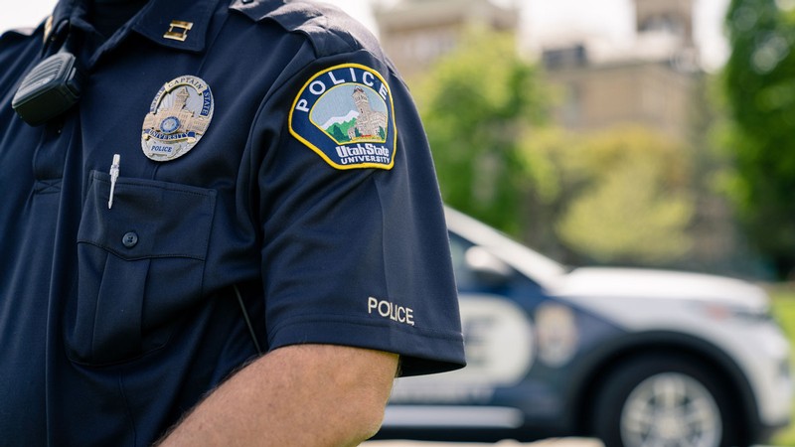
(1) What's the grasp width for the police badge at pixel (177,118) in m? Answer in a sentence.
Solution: Measured across, the police badge at pixel (177,118) comes to 0.05 m.
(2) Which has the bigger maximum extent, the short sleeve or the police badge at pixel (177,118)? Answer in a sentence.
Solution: Setting the short sleeve against the police badge at pixel (177,118), the bigger one is the short sleeve.
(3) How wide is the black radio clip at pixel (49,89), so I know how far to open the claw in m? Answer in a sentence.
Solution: The width across the black radio clip at pixel (49,89) works out to 0.05 m.
